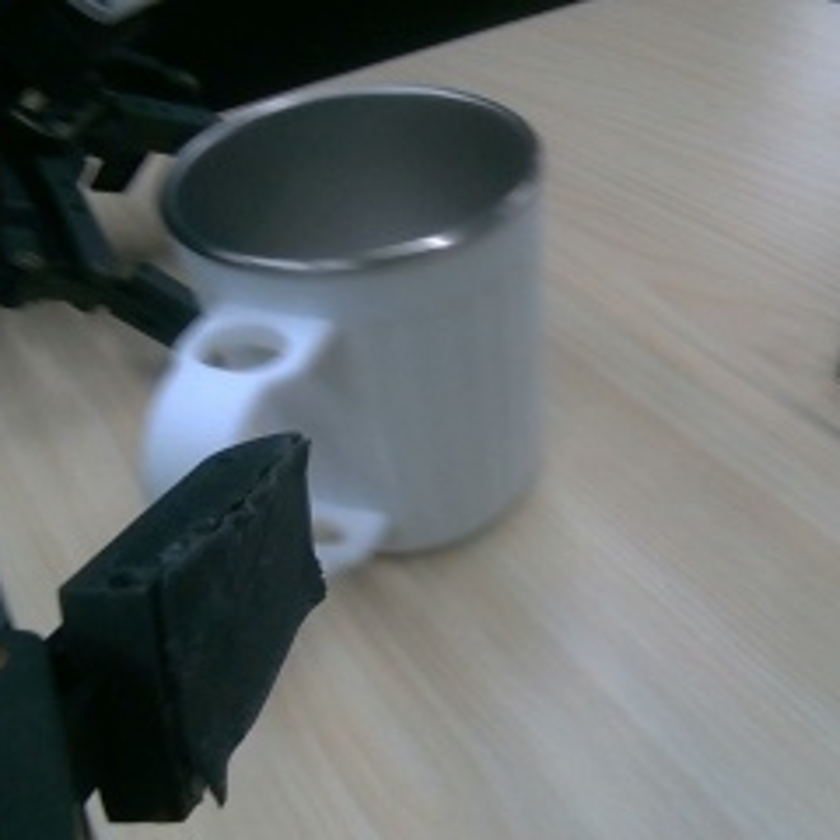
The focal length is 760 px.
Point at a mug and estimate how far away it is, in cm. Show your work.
Position in the image: (418, 187)
Endpoints: (343, 92), (343, 565)
Span in the image = 565 - 92 = 473 px
True span ≈ 12.1 cm
Depth = focal length × true span / span in the image = 760 × 12.1 / 473 = 19.4 cm
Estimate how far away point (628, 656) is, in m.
0.194
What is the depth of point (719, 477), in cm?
23.5
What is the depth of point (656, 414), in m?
0.255
